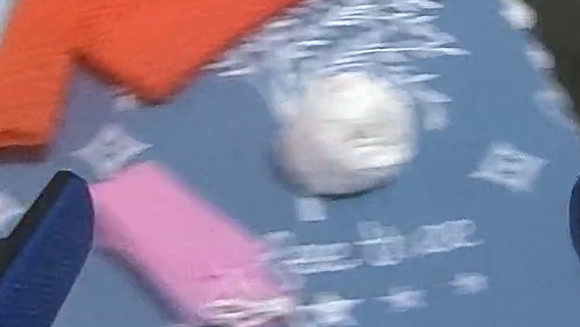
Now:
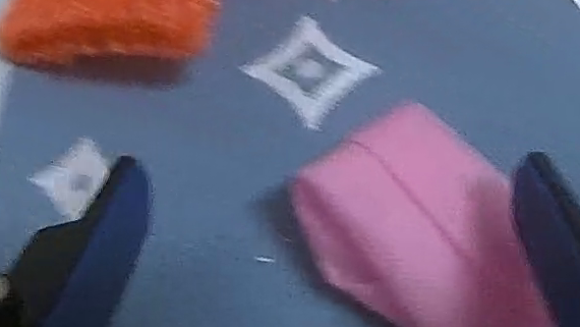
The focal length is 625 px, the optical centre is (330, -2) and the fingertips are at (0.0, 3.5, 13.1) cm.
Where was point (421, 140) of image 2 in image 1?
[149, 176]
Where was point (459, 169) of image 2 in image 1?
[167, 189]
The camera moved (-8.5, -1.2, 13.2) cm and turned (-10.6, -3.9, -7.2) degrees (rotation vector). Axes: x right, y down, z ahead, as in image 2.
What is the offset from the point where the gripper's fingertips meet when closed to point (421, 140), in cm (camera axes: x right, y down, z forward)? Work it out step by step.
Match in image 1: (149, 176)
Lens distortion: too large to triangulate
Estimated depth: about 13.2 cm
Right of the camera = (x - centre x) * depth / focal length = (421 - 330) * 13.2 / 625 = 1.9 cm
Down from the camera = (y - centre y) * depth / focal length = (140 - (-2)) * 13.2 / 625 = 3.0 cm
Offset = (right, down, depth) - fingertips = (1.9, 3.0, 13.2) - (0.0, 3.5, 13.1) = (1.9, -0.5, 0.1) cm
Between the fingers? maybe
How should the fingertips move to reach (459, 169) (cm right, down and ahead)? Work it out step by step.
Match in image 1: (167, 189)
Lens distortion: too large to triangulate
Estimated depth: about 12.8 cm
Right of the camera: about 2.8 cm
Down from the camera: about 3.7 cm
Offset = (right, down, depth) - fingertips = (2.8, 3.7, 12.8) - (0.0, 3.5, 13.1) = (2.8, 0.2, -0.3) cm
Between the fingers? maybe
